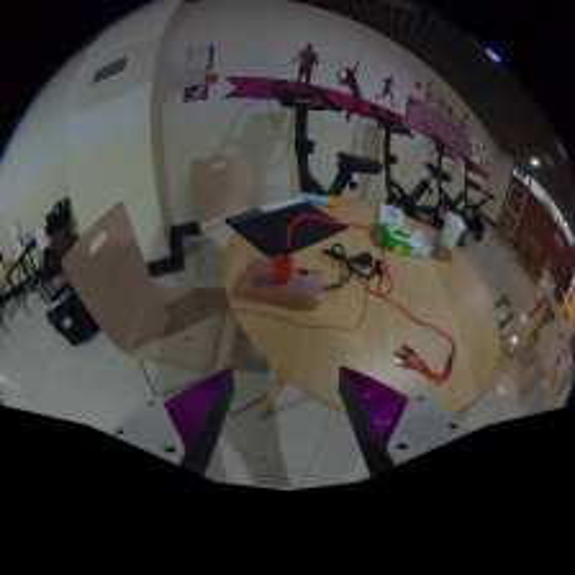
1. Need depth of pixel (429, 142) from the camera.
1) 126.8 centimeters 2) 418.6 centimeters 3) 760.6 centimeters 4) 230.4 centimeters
4
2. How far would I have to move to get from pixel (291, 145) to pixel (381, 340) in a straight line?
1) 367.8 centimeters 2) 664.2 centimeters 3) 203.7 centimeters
3
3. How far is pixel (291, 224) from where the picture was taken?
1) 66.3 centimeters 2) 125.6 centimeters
1
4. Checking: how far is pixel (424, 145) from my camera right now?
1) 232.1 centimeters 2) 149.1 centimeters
1
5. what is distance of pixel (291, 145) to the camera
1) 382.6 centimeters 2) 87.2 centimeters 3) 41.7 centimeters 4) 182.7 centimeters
4
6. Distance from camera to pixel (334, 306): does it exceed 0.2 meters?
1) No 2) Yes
2
